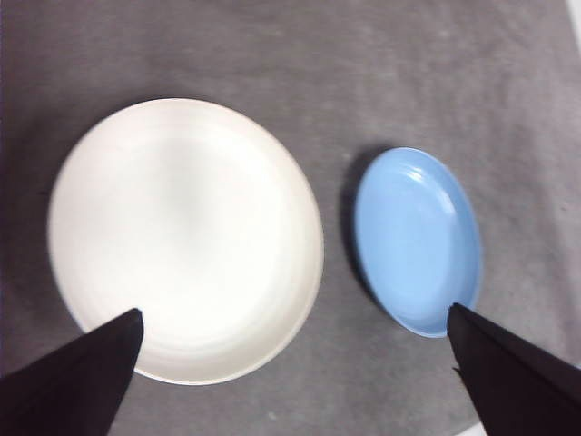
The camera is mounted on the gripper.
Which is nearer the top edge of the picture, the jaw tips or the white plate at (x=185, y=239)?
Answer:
the white plate at (x=185, y=239)
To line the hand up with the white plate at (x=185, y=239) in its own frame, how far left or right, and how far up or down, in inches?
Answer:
left 3.4 inches / down 2.1 inches
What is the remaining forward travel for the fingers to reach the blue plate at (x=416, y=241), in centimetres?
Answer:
~31.1 centimetres
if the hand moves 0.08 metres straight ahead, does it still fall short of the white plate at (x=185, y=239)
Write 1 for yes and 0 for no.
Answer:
1
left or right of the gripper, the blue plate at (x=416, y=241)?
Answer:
right
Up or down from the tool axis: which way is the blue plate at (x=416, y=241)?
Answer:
down
